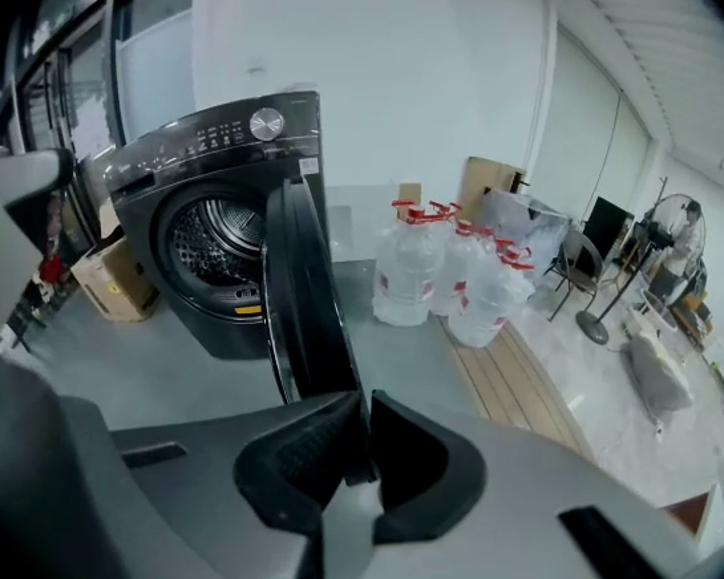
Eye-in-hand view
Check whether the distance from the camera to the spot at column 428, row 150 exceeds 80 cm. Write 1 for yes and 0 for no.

1

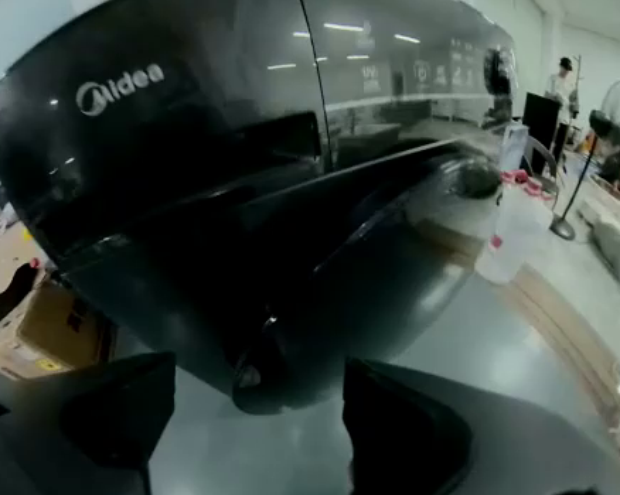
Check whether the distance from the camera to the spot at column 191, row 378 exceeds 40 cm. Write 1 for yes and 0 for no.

1

